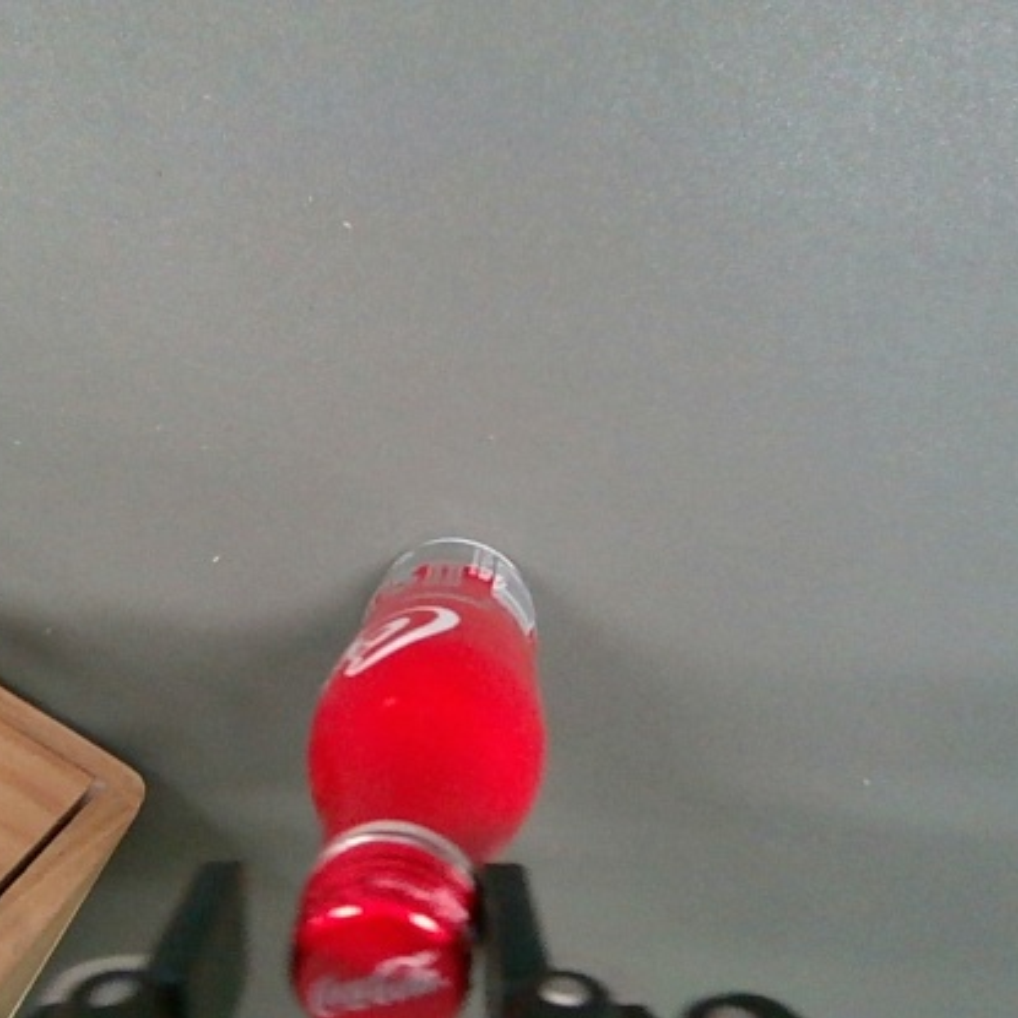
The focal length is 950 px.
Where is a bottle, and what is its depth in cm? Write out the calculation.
Position in the image: (430, 737)
Edge pixels: (310, 759), (517, 828)
Apparent size = √((517 − 310)² + (828 − 759)²) = 218 px
Physical size ≈ 4.4 cm
Distance from the camera = focal length × physical size ÷ apparent size = 950 × 4.4 ÷ 218 = 19.2 cm
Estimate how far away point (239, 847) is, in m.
0.34
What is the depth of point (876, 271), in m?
0.27
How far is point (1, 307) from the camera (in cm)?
29.7
